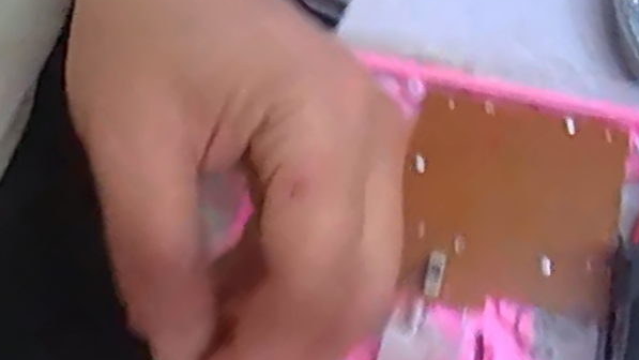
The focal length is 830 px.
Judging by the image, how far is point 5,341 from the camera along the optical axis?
0.438 metres

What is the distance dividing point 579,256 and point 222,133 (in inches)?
5.19

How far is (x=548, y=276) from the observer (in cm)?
26.7

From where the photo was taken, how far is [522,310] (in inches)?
10.55

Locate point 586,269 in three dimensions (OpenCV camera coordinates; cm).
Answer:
(8.7, 2.9, 26.5)

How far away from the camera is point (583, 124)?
0.915ft

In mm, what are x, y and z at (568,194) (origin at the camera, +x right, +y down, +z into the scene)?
(84, 5, 272)

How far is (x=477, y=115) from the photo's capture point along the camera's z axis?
0.284m

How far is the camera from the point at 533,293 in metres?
0.268

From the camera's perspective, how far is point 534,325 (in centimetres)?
26.6

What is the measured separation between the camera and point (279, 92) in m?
0.189

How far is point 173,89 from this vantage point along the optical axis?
19.5cm

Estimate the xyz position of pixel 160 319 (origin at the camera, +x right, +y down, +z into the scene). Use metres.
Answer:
(-0.035, 0.031, 0.196)
